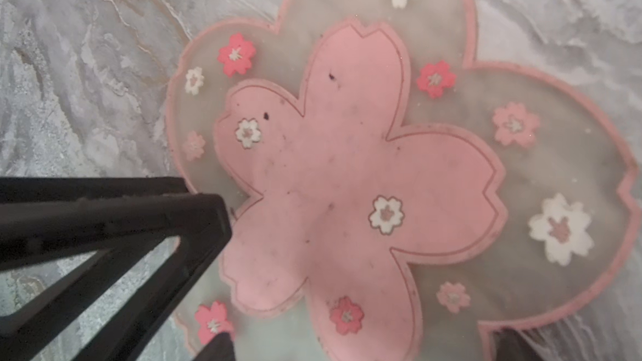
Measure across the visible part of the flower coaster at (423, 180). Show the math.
Real size ≈ 14.8 cm
Opposite edges: (187, 46), (548, 322)
Apparent size = √((548 − 187)² + (322 − 46)²) = 454 px
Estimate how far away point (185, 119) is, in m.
0.144
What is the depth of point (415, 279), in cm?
10.5
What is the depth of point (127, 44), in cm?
16.1
